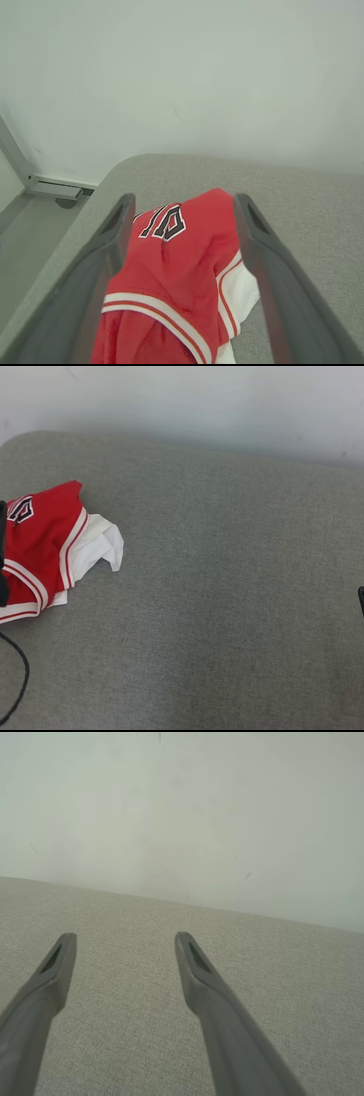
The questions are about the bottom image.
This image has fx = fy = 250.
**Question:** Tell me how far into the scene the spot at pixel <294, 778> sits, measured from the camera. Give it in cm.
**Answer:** 41 cm.

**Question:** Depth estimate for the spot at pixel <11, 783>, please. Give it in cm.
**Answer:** 53 cm.

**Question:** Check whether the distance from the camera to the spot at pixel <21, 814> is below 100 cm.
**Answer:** Yes.

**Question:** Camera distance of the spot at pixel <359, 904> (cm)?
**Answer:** 48 cm.

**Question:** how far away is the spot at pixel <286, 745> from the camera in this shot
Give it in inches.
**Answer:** 15 in.

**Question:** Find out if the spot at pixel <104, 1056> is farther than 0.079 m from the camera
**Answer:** Yes.

